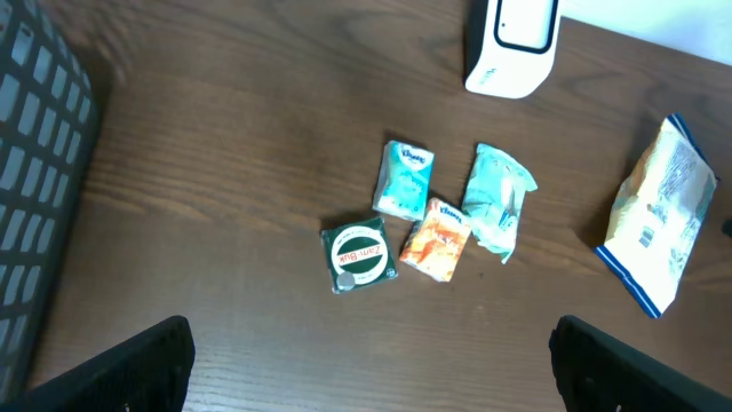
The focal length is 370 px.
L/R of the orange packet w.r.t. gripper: Right
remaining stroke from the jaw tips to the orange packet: 25 cm
